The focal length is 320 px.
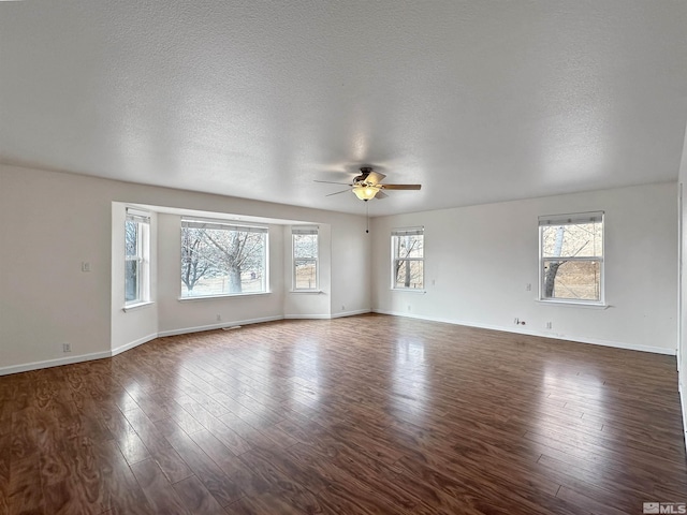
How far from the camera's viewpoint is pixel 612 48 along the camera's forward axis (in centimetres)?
167

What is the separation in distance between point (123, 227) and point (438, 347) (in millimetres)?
5088

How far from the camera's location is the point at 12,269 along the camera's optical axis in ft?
12.4

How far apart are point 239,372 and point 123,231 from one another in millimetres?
2868

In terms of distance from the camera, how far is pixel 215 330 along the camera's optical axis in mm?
6141

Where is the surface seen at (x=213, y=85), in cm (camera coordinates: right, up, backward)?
(-82, 109, -203)

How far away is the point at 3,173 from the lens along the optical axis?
370cm

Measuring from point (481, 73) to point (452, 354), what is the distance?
146 inches

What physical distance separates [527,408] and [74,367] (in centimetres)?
513

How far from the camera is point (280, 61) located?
1778 millimetres

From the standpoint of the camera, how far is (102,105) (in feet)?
7.57

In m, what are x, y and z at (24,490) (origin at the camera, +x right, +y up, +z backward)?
(-1.87, -1.37, -1.89)

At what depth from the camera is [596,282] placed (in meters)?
5.14

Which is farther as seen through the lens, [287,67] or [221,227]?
[221,227]

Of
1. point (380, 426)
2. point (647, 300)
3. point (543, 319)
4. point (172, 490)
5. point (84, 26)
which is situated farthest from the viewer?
point (543, 319)

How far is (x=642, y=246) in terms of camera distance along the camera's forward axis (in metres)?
4.67

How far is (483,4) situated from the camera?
1375 millimetres

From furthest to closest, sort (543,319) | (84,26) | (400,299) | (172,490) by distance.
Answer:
(400,299), (543,319), (172,490), (84,26)

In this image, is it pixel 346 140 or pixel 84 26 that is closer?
pixel 84 26

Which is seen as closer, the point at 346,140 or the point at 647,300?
the point at 346,140

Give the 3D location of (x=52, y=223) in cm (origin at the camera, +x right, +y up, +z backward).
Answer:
(-362, 42, -400)

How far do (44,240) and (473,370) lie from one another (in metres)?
5.49

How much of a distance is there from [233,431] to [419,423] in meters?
1.50
